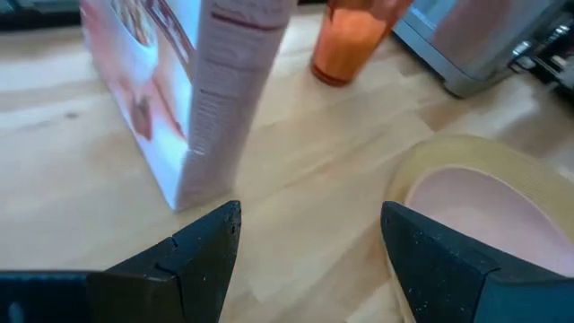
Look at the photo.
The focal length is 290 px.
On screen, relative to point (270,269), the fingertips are higher.
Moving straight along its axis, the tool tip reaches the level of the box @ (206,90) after 3.7 centimetres.
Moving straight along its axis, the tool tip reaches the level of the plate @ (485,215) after 17.1 centimetres.
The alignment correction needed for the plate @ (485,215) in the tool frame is 19.6 centimetres right and 9.9 centimetres down.
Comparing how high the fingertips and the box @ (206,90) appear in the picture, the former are lower.
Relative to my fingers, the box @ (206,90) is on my left.
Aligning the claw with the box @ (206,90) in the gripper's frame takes 4.7 centimetres left and 4.2 centimetres up.
